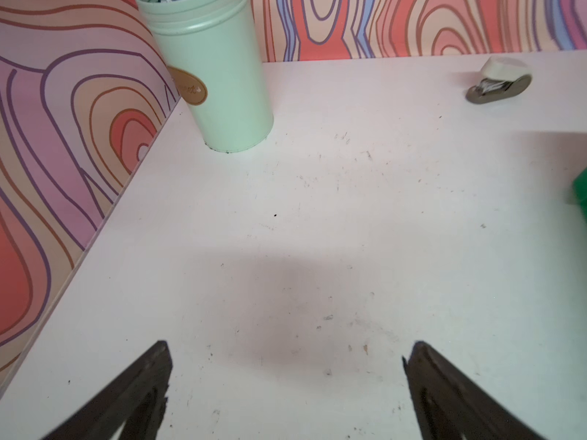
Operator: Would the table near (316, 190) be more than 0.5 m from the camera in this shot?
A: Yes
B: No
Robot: B
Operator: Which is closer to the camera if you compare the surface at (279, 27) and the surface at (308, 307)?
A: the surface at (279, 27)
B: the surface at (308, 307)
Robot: B
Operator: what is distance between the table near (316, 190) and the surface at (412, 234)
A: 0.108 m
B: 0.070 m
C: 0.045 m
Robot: A
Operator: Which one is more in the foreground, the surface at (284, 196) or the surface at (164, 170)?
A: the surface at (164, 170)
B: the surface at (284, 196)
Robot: B
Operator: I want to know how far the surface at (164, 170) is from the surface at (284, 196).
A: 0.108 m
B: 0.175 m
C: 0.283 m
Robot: B
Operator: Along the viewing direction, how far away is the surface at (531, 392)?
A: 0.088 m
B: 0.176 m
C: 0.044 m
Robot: B
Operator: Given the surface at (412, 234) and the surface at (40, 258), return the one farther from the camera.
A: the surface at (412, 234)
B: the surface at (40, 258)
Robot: B
